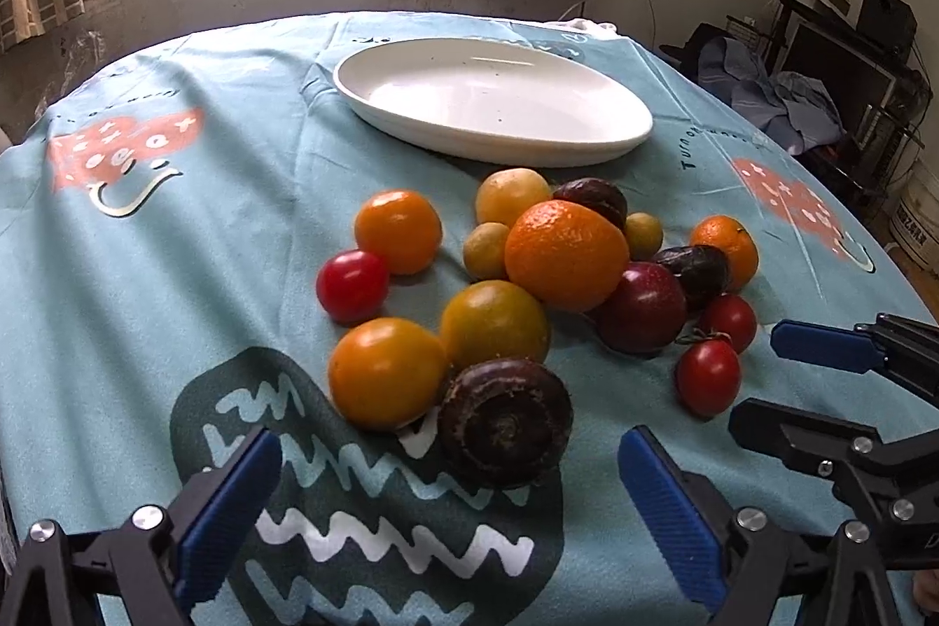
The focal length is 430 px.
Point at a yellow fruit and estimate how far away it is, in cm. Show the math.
Pixel: (505, 192)
Edge pixels: (476, 218), (539, 173)
Size in the image = √((539 − 476)² + (218 − 173)²) = 77 px
Physical size ≈ 3.9 cm
Depth = focal length × physical size ÷ size in the image = 430 × 3.9 ÷ 77 = 21.8 cm
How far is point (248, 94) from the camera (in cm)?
30.5
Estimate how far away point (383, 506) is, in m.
0.117
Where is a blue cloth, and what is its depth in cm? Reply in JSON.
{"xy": [96, 335], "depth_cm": 14.4}
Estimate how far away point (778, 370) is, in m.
0.172
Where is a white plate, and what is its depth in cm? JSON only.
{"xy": [489, 101], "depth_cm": 33.6}
